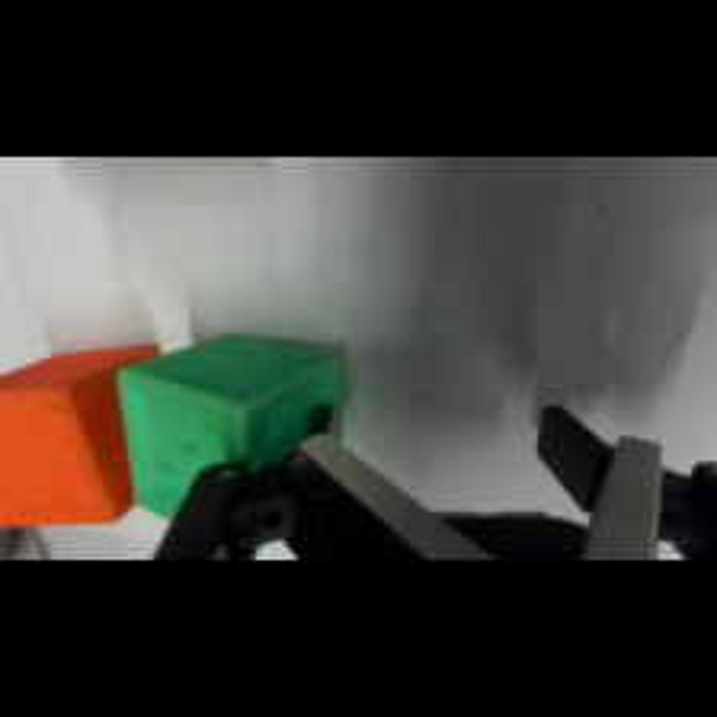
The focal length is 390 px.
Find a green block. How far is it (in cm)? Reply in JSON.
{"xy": [248, 401], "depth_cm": 10.9}
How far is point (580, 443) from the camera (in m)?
0.116
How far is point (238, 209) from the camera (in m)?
0.149
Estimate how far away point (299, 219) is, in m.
0.148
